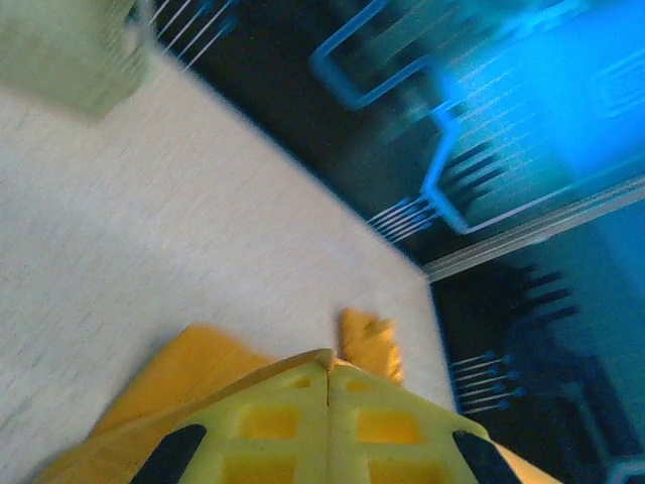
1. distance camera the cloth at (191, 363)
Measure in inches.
I'd say 14in.
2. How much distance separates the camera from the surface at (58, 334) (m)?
I'd estimate 0.30m.
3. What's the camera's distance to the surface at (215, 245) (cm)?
Close to 48cm.
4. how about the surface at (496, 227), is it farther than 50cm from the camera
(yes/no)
yes
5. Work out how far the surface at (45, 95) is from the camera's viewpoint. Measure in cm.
I'd estimate 36cm.
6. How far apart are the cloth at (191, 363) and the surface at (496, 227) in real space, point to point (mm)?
Best guess: 824mm.
